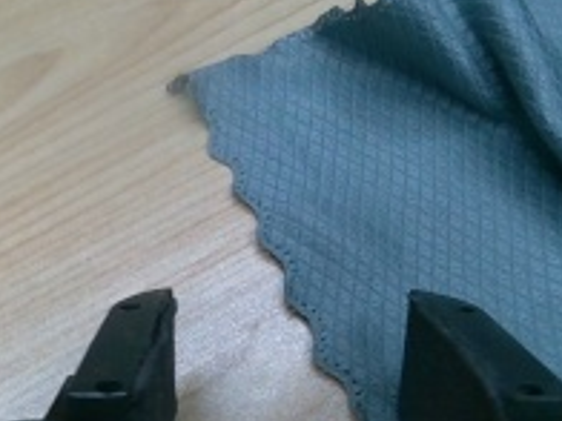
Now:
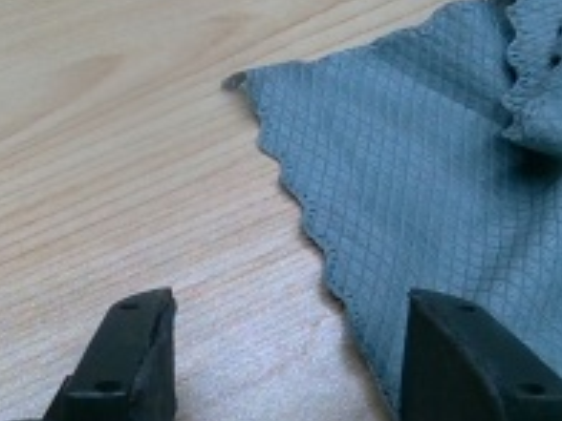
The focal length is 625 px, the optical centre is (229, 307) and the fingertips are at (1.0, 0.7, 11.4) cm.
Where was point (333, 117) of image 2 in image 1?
[284, 113]
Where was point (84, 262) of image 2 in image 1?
[25, 278]
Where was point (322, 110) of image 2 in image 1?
[272, 106]
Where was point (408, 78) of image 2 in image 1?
[360, 59]
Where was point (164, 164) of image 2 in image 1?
[103, 168]
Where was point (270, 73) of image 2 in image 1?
[215, 72]
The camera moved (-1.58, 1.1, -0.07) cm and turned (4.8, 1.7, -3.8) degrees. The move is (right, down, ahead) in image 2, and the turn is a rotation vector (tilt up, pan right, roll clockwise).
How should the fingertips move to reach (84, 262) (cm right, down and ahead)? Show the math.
Match in image 1: (25, 278)
Lens distortion: small
Without the rotation = (25, 278) rotated by (-4.8, -1.7, 3.8) degrees = (5, 316)
Shift in x = 5 - 84 = -79 px
Pixels from centre = 5 - 229 = -224 px
Depth = (focal length × move right - pixels from centre × move ahead) / shift = (625 × (-1.58) - (-224) × (-0.07)) / (-79) = (-987.5 - 15.68) / (-79) = -1003.18 / (-79) = 12.7 cm
Right of the camera = (x - centre x) × depth / focal length = (84 - 229) × 12.7 / 625 = -2.9 cm
Down from the camera = (y - centre y) × depth / focal length = (262 - 307) × 12.7 / 625 = -0.9 cm
Offset = (right, down, depth) - fingertips = (-2.9, -0.9, 12.7) - (1.0, 0.7, 11.4) = (-3.9, -1.6, 1.3) cm
Between the fingers? no
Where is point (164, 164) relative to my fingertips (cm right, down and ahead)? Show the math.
Match in image 1: (103, 168)
Lens distortion: small
Without the rotation = (103, 168) rotated by (-4.8, -1.7, 3.8) degrees = (93, 213)
Shift in x = 93 - 164 = -71 px
Pixels from centre = 93 - 229 = -136 px
Depth = (focal length × move right - pixels from centre × move ahead) / shift = (625 × (-1.58) - (-136) × (-0.07)) / (-71) = (-987.5 - 9.52) / (-71) = -997.02 / (-71) = 14.0 cm
Right of the camera = (x - centre x) × depth / focal length = (164 - 229) × 14.0 / 625 = -1.5 cm
Down from the camera = (y - centre y) × depth / focal length = (164 - 307) × 14.0 / 625 = -3.2 cm
Offset = (right, down, depth) - fingertips = (-1.5, -3.2, 14.0) - (1.0, 0.7, 11.4) = (-2.5, -3.9, 2.6) cm
Between the fingers? no
